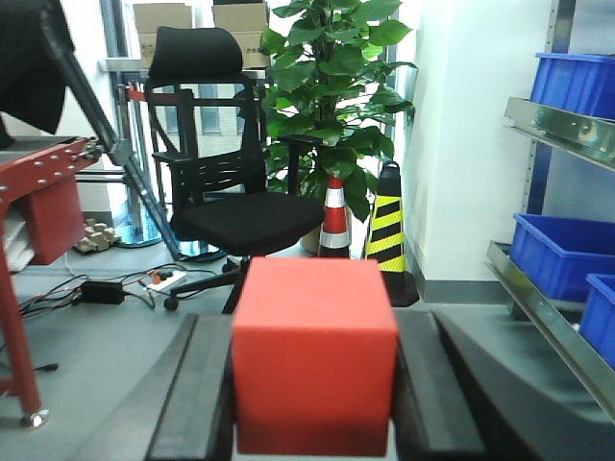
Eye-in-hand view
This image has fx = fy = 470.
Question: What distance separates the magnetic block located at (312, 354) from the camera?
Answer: 0.09 m.

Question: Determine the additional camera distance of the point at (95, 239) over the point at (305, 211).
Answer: 0.79 m.

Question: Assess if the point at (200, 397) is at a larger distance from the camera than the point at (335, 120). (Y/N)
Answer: N.

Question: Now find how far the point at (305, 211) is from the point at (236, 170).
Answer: 0.43 m.

